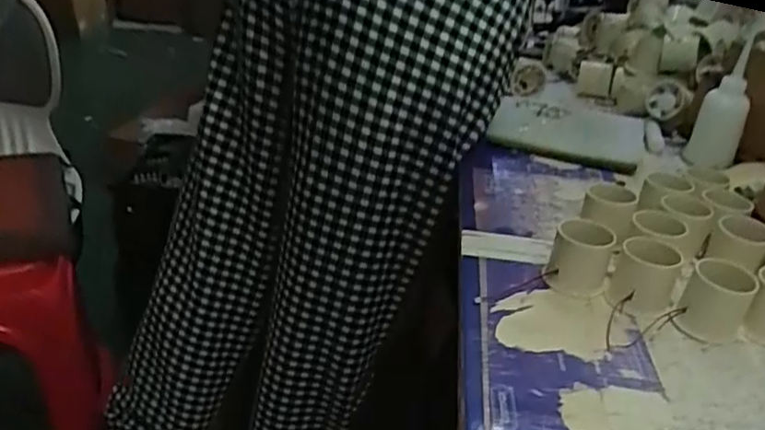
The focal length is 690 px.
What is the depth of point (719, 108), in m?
0.84
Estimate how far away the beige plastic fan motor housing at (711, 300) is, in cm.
55.7
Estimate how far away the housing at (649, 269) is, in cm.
57.5
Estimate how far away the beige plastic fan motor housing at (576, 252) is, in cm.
59.3
